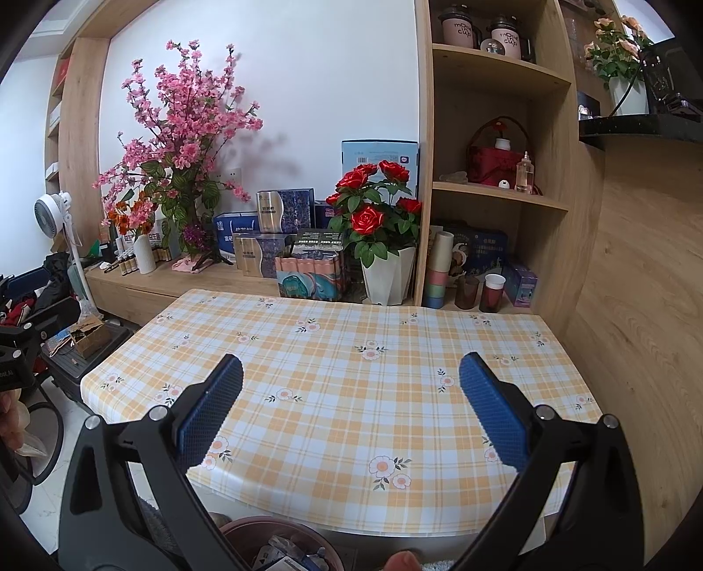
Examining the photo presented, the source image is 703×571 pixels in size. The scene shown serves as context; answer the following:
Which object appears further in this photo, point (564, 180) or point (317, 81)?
point (317, 81)

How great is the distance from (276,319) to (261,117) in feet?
2.831

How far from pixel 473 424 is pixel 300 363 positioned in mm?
370

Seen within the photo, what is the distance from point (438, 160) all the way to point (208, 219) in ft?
3.248

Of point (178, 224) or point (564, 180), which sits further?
point (178, 224)

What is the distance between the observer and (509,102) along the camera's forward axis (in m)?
0.712

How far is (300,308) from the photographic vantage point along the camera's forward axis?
0.763m

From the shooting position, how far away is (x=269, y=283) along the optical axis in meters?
0.979

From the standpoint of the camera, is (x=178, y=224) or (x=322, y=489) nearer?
(x=322, y=489)

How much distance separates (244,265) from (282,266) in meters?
0.311

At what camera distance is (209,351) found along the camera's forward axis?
1.873 ft

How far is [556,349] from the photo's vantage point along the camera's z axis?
1.806 feet

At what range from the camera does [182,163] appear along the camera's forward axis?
23.87 inches

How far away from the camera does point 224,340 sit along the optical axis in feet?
2.008

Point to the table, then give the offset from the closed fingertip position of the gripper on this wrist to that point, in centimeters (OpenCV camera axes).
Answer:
(351, 496), offset (-0.2, 26.3, 16.1)

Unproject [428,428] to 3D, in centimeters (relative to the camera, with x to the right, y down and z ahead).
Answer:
(12.8, 24.9, 39.9)

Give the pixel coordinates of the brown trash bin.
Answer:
(246, 533)

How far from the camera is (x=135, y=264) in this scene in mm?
1120

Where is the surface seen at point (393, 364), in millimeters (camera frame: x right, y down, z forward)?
(88, 175, 553)
